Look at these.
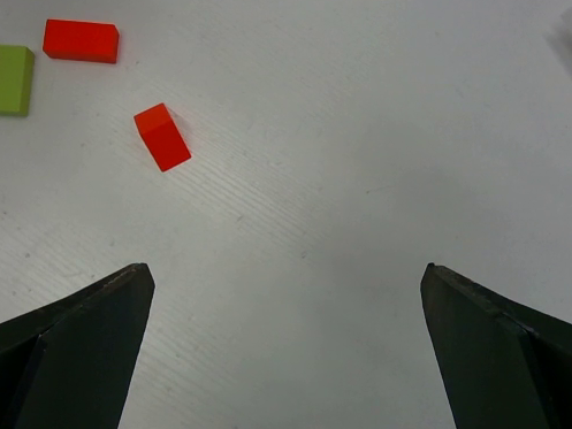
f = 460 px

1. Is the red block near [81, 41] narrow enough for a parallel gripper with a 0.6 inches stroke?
No.
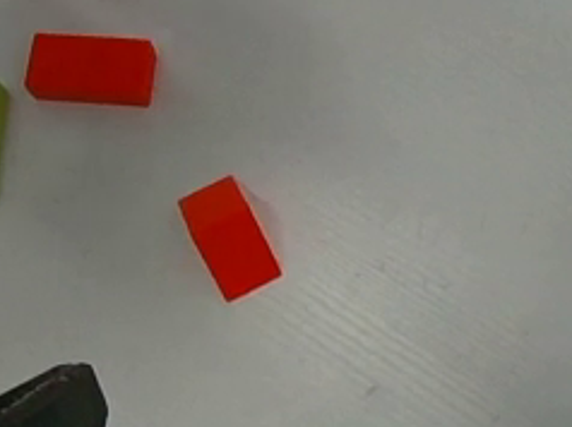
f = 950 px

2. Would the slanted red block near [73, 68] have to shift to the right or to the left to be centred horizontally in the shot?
Right.
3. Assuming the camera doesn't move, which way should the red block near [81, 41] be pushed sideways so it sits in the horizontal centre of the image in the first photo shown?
Right.
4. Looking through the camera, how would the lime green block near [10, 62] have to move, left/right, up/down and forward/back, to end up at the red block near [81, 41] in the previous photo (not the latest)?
Right: 2.0 inches; up: 0.7 inches; forward: 0.2 inches.
